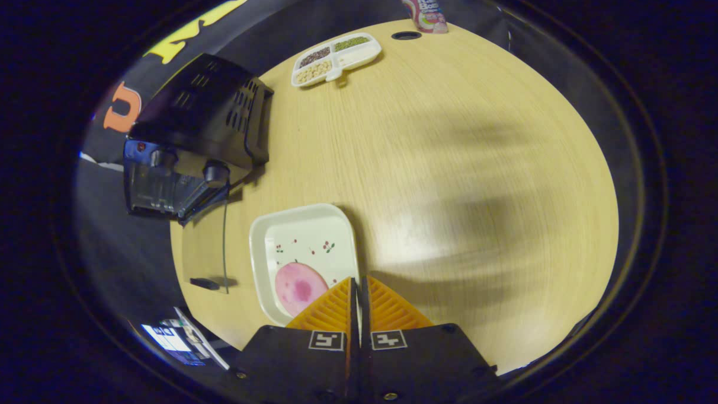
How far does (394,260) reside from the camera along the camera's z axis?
150mm

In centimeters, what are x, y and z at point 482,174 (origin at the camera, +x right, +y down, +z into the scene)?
(10.2, -2.6, 13.2)

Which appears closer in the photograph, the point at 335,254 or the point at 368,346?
the point at 368,346

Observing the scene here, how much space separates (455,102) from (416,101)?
42 mm

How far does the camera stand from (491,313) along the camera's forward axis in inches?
4.06

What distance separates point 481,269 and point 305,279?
0.541 ft

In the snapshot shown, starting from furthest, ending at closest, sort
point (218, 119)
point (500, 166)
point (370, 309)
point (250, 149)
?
point (250, 149) → point (218, 119) → point (500, 166) → point (370, 309)

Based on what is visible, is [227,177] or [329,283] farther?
[227,177]

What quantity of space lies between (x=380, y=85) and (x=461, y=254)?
223 millimetres

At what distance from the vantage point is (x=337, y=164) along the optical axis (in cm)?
19.1

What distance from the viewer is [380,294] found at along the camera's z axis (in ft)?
0.386

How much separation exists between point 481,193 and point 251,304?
1.102 feet

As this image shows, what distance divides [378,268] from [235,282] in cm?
25.7

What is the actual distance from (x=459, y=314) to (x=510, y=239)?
82 millimetres

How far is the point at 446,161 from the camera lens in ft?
0.481

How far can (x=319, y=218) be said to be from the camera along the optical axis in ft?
0.598

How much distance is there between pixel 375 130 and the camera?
0.591 feet

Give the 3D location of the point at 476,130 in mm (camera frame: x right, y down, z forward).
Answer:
(108, -75, 138)

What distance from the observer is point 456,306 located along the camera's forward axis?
119 mm

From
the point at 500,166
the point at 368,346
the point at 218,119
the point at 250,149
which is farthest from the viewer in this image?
the point at 250,149

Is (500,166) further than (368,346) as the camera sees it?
Yes

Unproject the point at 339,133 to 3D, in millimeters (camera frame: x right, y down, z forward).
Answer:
(-22, -87, 198)

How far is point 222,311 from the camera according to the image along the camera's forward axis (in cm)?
26.7
